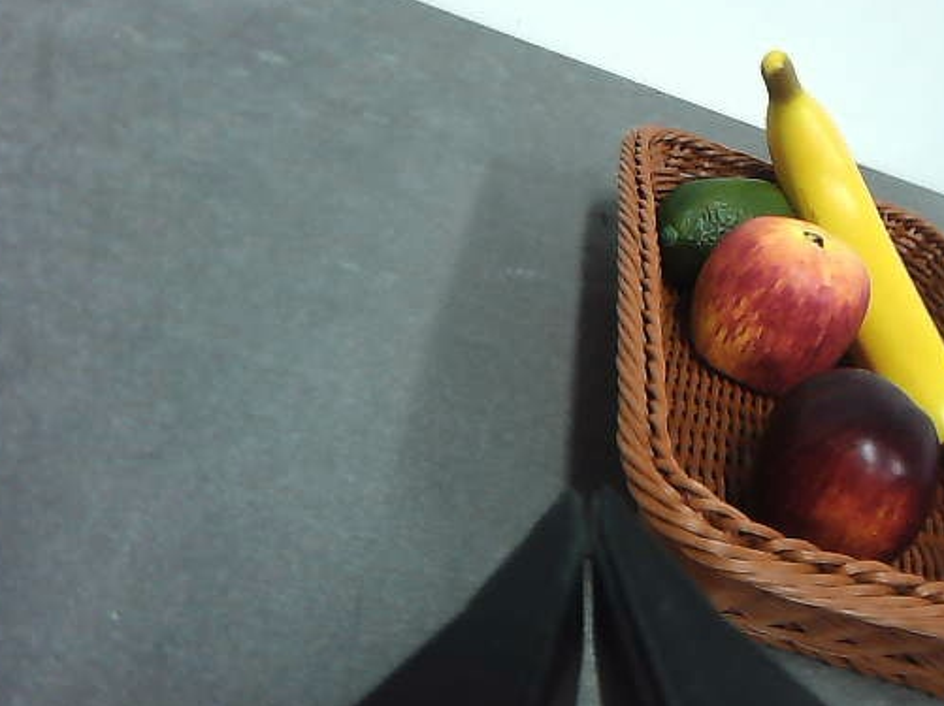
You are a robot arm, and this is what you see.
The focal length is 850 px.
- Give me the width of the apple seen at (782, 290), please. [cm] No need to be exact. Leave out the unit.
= 7
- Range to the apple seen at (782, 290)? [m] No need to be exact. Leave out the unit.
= 0.33
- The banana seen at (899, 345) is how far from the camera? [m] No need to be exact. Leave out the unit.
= 0.37
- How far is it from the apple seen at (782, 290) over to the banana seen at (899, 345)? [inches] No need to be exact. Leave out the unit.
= 3
